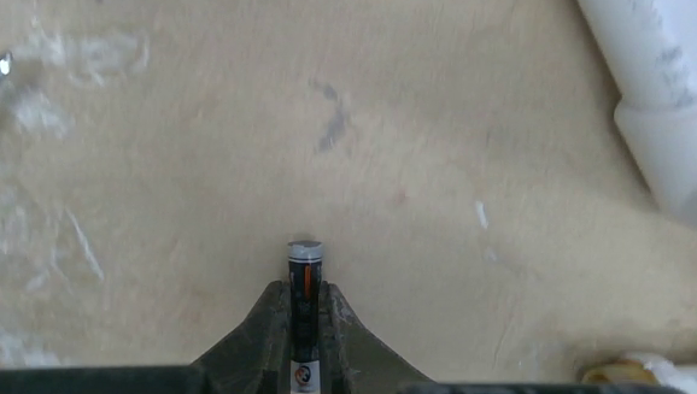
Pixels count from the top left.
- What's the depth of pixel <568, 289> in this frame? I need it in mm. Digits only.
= 177
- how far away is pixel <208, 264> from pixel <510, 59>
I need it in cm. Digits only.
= 10.3
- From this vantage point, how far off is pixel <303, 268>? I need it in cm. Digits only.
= 14.0
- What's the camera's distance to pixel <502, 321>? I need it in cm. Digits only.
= 17.4
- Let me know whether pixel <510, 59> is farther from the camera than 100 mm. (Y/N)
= Y
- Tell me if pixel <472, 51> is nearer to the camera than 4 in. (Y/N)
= N
